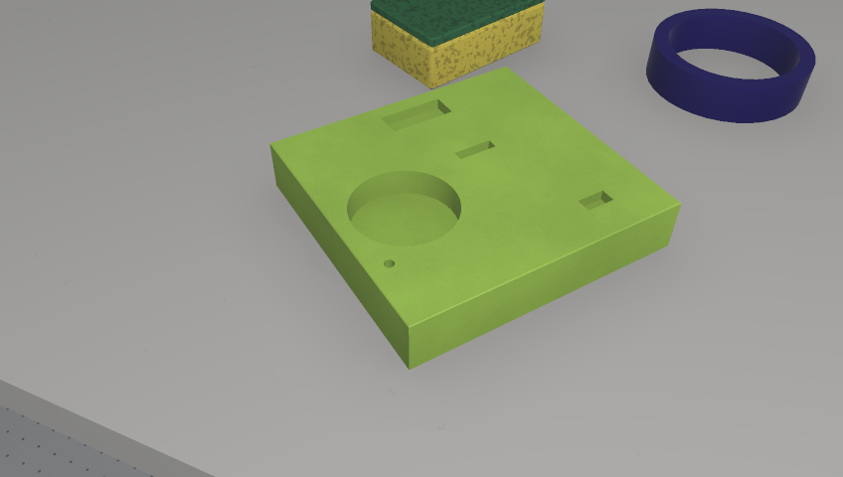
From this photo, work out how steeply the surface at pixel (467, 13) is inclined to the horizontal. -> 0°
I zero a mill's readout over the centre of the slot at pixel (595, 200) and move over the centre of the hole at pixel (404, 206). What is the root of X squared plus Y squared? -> 88 mm
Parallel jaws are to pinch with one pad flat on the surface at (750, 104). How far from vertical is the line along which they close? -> 90°
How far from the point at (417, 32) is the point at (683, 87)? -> 159 mm
